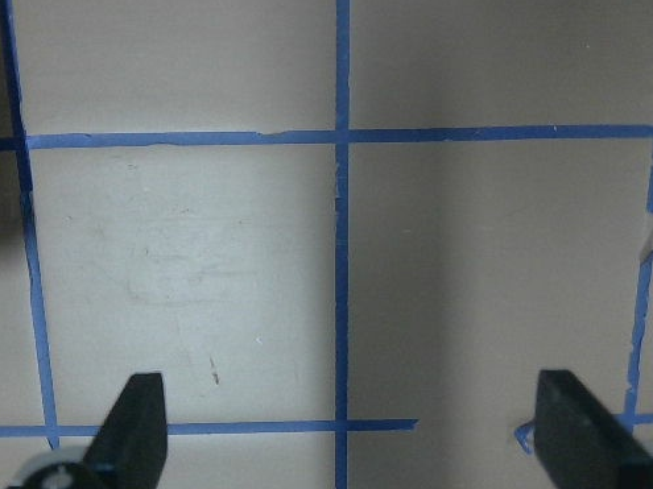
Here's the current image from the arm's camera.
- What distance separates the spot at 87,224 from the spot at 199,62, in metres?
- 0.149 m
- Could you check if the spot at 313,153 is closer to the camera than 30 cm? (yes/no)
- no
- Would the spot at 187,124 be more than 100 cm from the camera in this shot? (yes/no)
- no
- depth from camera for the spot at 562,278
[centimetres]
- 49.2 cm
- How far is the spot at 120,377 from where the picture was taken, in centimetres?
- 49.4 cm
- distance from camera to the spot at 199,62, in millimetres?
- 441 mm
